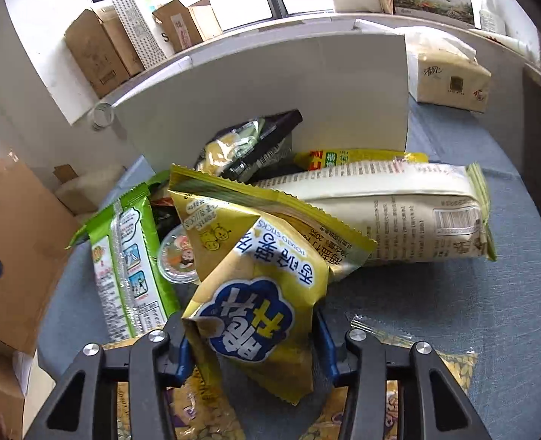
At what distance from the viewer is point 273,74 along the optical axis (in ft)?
0.503

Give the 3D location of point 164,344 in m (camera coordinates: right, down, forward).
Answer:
(-0.037, 0.044, 0.067)

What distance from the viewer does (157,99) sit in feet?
0.588

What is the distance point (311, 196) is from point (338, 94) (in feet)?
0.315

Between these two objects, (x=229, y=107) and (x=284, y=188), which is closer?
(x=284, y=188)

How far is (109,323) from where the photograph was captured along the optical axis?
0.130 m

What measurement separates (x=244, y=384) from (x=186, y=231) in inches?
3.71

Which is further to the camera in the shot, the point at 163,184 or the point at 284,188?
the point at 163,184

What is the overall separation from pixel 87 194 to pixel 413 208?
1.079 meters

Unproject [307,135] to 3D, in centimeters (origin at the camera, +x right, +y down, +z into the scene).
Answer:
(3.4, -7.5, 19.4)

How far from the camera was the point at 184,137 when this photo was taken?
0.704 feet

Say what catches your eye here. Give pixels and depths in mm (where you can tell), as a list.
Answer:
- yellow potato-stick bag (259, 310): 76 mm
- brown carton (6, 242)
- long cream packet (410, 219): 103 mm
- tissue box (447, 76)

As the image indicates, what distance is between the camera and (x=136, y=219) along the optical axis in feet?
0.527

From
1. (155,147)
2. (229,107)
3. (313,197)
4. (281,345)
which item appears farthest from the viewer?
(155,147)

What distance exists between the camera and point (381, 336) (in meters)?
0.108

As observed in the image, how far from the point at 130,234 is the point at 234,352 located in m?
0.130

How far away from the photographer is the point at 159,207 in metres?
0.183

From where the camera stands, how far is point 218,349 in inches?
2.96
